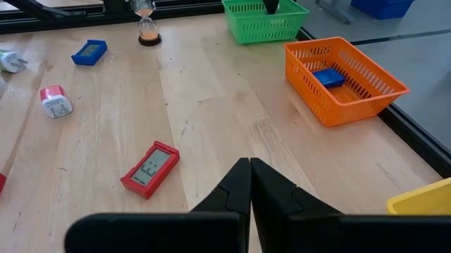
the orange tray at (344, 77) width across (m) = 0.15
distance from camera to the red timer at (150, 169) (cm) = 26
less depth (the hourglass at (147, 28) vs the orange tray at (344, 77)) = orange tray
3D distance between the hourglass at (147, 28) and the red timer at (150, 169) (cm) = 32
